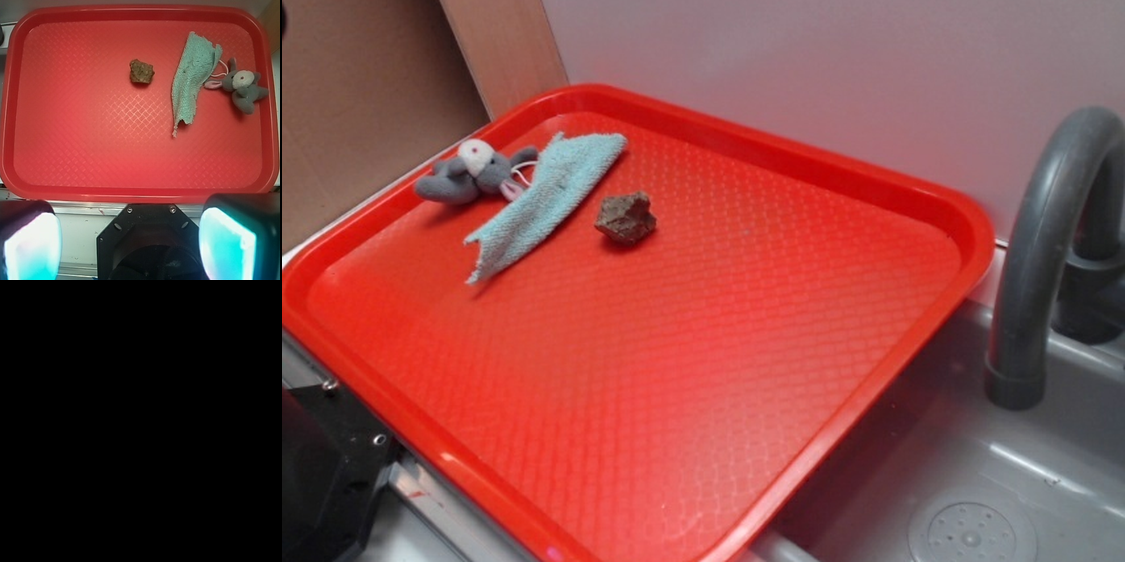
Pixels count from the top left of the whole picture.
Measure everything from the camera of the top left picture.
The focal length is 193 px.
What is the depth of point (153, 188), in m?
0.273
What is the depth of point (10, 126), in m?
0.280
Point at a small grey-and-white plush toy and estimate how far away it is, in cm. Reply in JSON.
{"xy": [242, 89], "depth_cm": 24.6}
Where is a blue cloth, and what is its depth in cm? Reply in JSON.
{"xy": [193, 76], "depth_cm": 25.9}
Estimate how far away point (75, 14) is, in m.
0.291
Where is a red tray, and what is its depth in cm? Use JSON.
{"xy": [121, 181], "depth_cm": 27.5}
